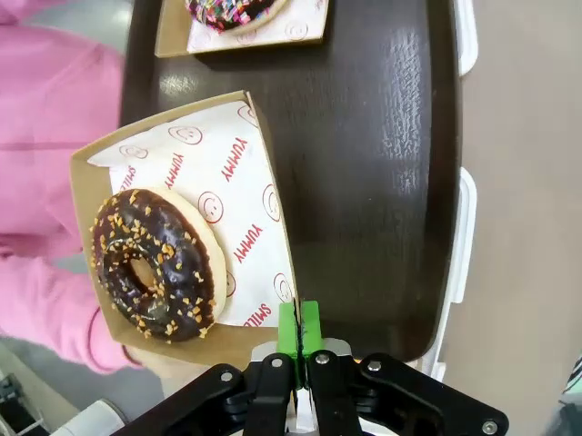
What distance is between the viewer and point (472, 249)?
39.1 centimetres

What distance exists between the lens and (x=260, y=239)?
7.20 inches

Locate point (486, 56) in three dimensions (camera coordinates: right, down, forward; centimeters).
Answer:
(25.7, -21.8, 34.0)

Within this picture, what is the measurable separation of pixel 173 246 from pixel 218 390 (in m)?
0.093

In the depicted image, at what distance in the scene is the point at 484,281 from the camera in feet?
1.281

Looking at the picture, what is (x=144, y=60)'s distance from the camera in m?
0.262

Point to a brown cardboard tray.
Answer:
(264, 163)

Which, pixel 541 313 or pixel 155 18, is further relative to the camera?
pixel 541 313

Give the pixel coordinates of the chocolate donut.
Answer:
(155, 263)

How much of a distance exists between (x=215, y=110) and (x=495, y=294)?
42.4 centimetres

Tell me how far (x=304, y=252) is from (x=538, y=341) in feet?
1.349

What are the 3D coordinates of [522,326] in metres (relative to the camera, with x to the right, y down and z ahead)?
(0.337, 0.152, 0.378)

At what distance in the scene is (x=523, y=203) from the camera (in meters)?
0.357

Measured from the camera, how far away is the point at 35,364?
2.658 metres

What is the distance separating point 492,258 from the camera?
38.3 cm

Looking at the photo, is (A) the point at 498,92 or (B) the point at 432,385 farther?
(A) the point at 498,92

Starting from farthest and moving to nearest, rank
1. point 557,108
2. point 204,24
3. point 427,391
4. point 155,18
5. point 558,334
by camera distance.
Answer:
1. point 558,334
2. point 557,108
3. point 155,18
4. point 204,24
5. point 427,391

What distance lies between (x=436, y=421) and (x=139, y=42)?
339 millimetres

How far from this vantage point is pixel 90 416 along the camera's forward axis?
6.229ft
